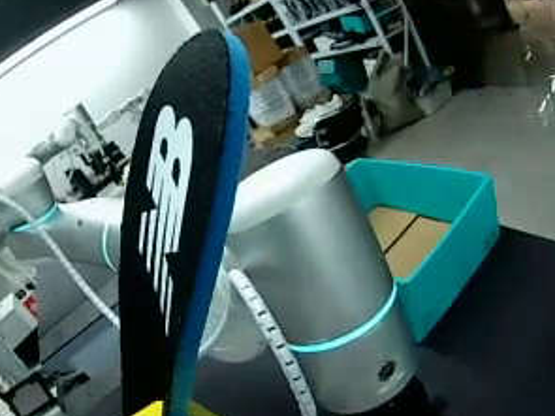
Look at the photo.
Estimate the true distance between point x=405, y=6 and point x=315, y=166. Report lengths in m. 3.732 m
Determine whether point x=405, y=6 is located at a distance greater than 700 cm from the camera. no
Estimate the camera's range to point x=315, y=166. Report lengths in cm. 25.3 cm
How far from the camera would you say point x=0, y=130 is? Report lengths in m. 3.690 m
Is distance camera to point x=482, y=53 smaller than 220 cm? no
